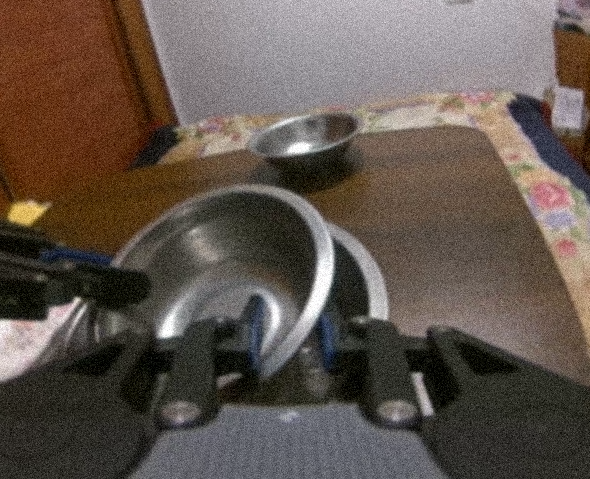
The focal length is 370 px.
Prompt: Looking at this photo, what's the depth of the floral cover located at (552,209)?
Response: 0.64 m

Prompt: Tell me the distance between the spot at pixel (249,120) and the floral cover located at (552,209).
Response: 1.26 m

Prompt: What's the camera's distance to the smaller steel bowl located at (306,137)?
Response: 0.44 m

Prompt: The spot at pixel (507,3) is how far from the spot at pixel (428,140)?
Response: 1.94 m

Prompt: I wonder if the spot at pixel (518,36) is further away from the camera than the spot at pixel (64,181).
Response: yep

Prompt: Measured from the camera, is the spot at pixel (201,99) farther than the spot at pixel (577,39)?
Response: yep

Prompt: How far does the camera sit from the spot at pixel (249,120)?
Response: 1.54 m

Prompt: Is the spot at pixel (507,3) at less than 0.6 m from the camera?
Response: nope

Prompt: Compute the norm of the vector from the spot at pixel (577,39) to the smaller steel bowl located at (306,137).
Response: 1.82 m

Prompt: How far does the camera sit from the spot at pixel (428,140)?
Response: 0.40 m

